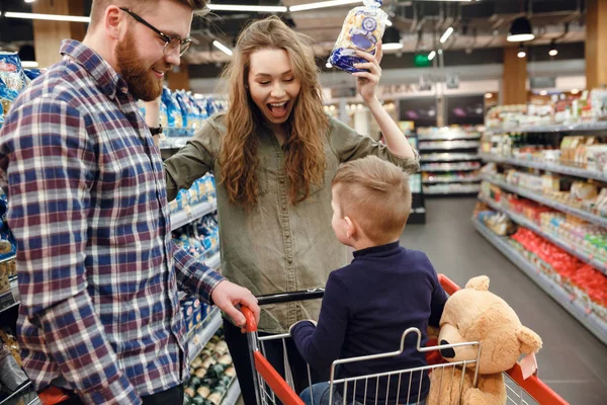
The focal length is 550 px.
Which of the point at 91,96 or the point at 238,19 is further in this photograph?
the point at 238,19

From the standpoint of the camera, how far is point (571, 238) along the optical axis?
5582 mm

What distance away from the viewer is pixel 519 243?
738cm

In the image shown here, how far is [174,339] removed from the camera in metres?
1.25

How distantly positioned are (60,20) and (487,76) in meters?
12.9

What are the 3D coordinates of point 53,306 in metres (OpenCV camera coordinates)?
(-0.45, 0.19, 0.98)

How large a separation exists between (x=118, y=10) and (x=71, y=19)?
9305 mm

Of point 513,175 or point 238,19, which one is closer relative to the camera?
point 513,175

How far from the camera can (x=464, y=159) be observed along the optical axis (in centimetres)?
1562

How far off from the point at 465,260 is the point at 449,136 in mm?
8895

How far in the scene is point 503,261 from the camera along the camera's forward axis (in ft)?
24.4

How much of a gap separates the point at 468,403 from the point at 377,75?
103 centimetres

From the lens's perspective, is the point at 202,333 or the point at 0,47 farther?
the point at 0,47

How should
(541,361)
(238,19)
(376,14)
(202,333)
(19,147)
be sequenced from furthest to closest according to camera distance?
(238,19) > (541,361) > (202,333) > (376,14) > (19,147)

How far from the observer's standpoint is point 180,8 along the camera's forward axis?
1.21 meters

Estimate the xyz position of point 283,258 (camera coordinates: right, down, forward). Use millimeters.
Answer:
(-68, 193, 1876)

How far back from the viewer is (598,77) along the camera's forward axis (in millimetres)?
9391

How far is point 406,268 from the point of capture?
142 centimetres

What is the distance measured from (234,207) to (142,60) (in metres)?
0.79

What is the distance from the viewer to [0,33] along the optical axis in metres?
13.8

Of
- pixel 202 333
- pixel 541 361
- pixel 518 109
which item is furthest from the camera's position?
pixel 518 109

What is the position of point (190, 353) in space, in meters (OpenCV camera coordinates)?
(-0.60, 0.80, 2.88)

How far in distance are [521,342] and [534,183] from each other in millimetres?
6280
